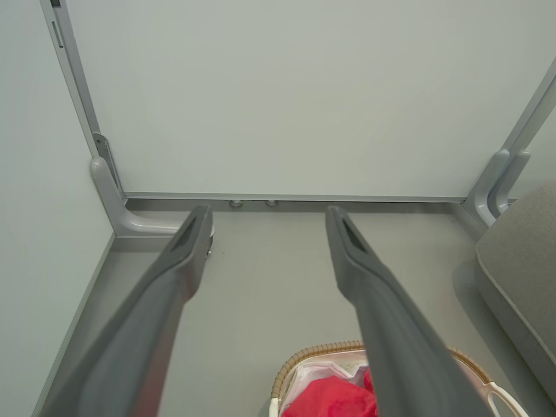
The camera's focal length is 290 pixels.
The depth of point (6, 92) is 27.3 cm.
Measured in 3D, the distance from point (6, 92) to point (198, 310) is 45.5 cm.
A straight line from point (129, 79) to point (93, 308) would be 44.6 cm long.
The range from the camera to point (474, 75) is 58.4 cm.
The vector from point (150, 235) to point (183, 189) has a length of 14.8 cm.
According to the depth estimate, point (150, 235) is 58.2 cm from the camera.
